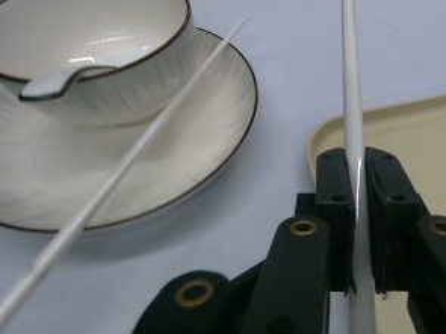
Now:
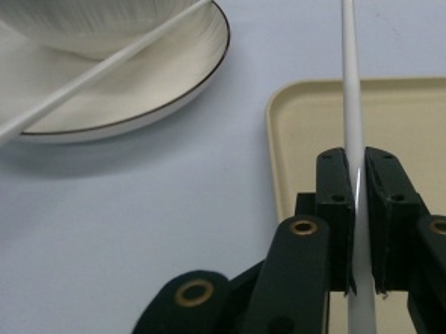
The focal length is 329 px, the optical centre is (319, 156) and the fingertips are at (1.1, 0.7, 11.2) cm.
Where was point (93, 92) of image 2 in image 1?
[132, 161]
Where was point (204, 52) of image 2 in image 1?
[231, 98]
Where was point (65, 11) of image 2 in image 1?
[100, 94]
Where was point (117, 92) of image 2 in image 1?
[156, 158]
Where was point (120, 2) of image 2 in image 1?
[150, 73]
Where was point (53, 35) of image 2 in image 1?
[87, 116]
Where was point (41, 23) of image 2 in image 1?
[77, 108]
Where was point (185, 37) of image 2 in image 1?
[206, 83]
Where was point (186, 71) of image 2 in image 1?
[218, 123]
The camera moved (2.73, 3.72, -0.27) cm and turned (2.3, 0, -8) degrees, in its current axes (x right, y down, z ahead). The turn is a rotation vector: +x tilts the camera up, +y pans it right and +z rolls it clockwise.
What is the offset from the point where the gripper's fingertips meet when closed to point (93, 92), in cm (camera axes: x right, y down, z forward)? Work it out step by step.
Same point in image 1: (132, 161)
Lens distortion: small
Without the rotation = (132, 161) rotated by (-2.3, 0, 8) degrees = (132, 148)
Shift in y = 148 - 92 = 56 px
Pixels from centre = 148 - 156 = -8 px
Depth = (focal length × move down - pixels from centre × move ahead) / shift = (329 × 3.72 - (-8) × (-0.27)) / 56 = (1223.88 - 2.16) / 56 = 1221.72 / 56 = 21.8 cm
Right of the camera = (x - centre x) × depth / focal length = (93 - 319) × 21.8 / 329 = -15.0 cm
Down from the camera = (y - centre y) × depth / focal length = (92 - 156) × 21.8 / 329 = -4.2 cm
Offset = (right, down, depth) - fingertips = (-15.0, -4.2, 21.8) - (1.1, 0.7, 11.2) = (-16.1, -4.9, 10.6) cm
Between the fingers? no
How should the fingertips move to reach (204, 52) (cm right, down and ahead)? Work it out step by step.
Same point in image 1: (231, 98)
Lens distortion: small
Without the rotation = (231, 98) rotated by (-2.3, 0, 8) degrees = (240, 100)
Shift in y = 100 - 52 = 48 px
Pixels from centre = 100 - 156 = -56 px
Depth = (focal length × move down - pixels from centre × move ahead) / shift = (329 × 3.72 - (-56) × (-0.27)) / 48 = (1223.88 - 15.12) / 48 = 1208.76 / 48 = 25.2 cm
Right of the camera = (x - centre x) × depth / focal length = (204 - 319) × 25.2 / 329 = -8.8 cm
Down from the camera = (y - centre y) × depth / focal length = (52 - 156) × 25.2 / 329 = -8.0 cm
Offset = (right, down, depth) - fingertips = (-8.8, -8.0, 25.2) - (1.1, 0.7, 11.2) = (-9.9, -8.7, 14.0) cm
Between the fingers? no
